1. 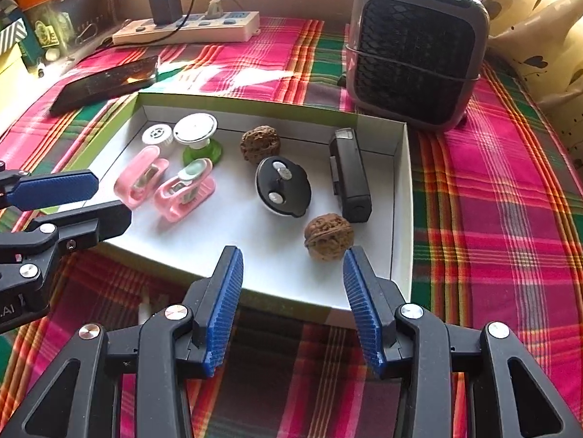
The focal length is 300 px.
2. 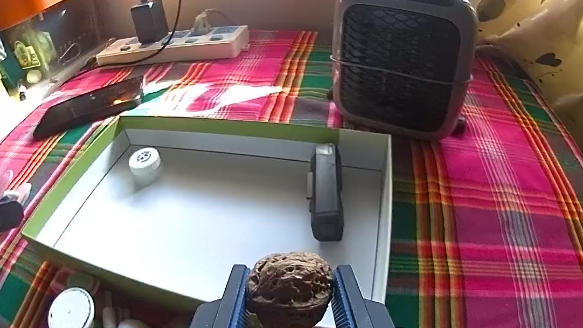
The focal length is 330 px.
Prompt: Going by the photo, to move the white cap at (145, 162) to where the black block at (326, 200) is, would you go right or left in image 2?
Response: Right.

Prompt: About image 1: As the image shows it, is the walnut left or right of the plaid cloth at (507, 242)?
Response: Left.

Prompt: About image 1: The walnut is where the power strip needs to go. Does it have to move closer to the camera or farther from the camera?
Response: Closer.

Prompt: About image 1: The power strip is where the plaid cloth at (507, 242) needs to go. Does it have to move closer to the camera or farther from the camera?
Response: Farther.

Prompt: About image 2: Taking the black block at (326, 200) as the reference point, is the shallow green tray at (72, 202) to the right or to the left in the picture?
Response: Left.

